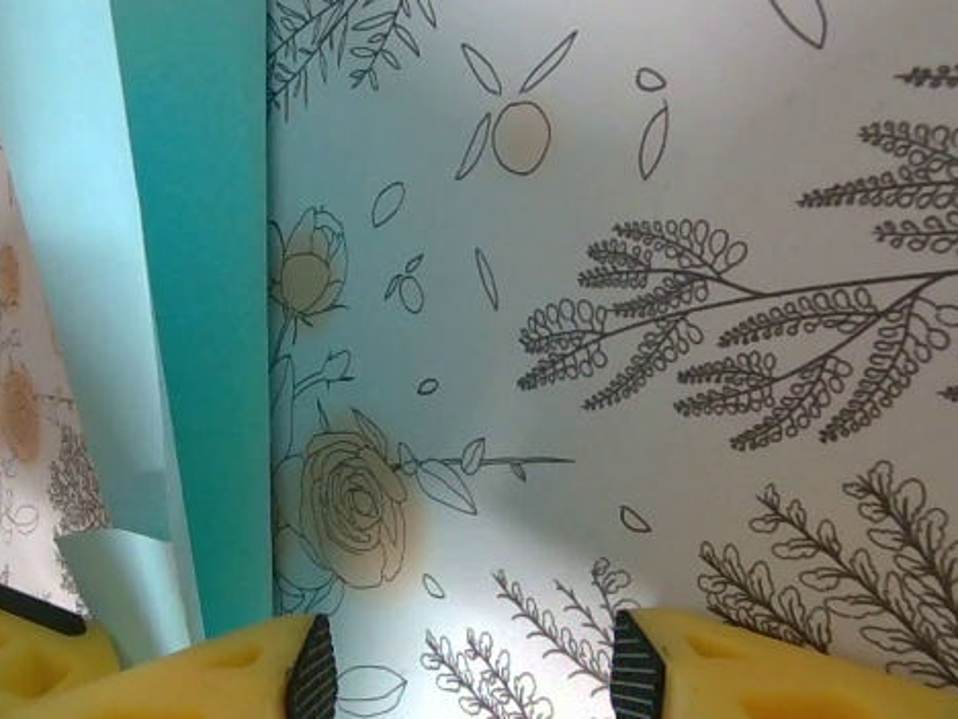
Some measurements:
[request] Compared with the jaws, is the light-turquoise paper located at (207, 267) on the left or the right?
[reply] left
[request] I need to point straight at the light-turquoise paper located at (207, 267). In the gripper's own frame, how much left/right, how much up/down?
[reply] left by 4.8 cm, up by 2.3 cm
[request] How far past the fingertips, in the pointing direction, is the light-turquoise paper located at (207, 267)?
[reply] 6.8 cm
